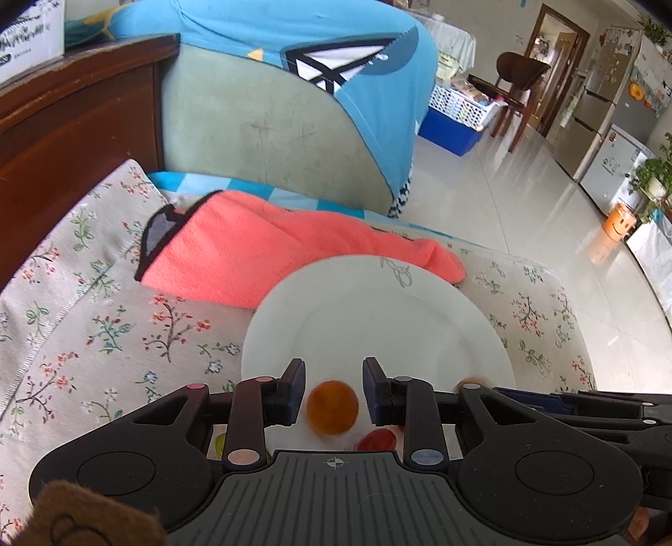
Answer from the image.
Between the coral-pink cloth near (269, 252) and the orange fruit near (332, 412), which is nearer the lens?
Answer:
orange fruit
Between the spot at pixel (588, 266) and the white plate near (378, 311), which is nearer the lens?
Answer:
white plate near (378, 311)
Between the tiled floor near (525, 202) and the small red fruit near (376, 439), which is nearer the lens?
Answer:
small red fruit
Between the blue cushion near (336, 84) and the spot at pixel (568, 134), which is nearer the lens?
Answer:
blue cushion near (336, 84)
